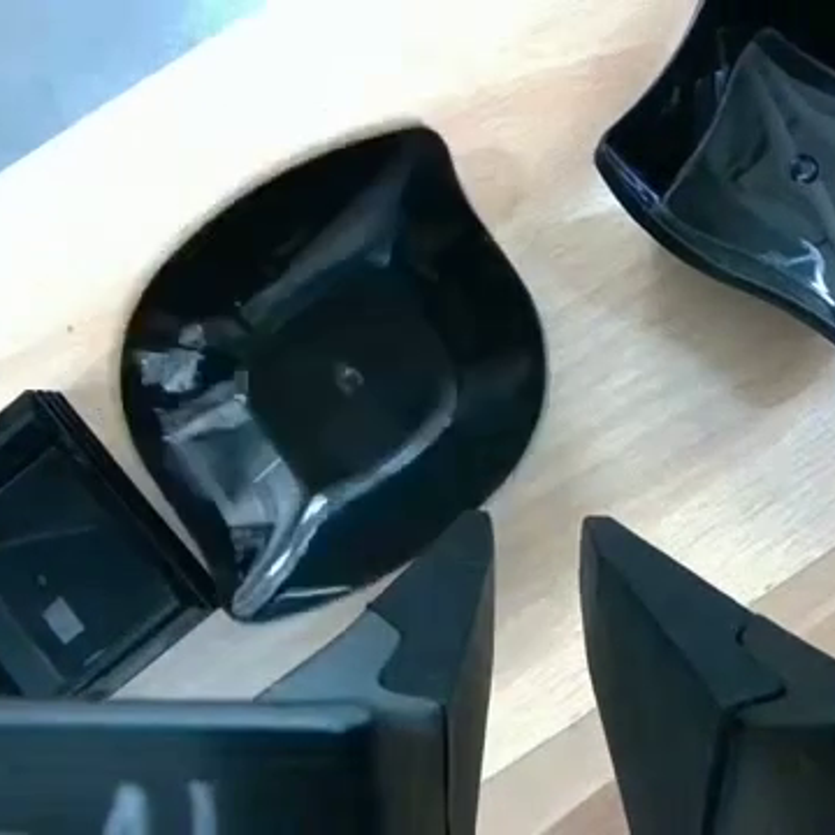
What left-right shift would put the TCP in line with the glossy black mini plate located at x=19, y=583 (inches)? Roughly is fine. Maybe 4 in to the left.
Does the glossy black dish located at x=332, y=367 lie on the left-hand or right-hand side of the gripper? The glossy black dish located at x=332, y=367? left.
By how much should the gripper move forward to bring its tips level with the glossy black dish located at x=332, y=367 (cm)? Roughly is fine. About 7 cm.
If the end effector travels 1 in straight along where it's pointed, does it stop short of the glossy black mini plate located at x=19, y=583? Yes.
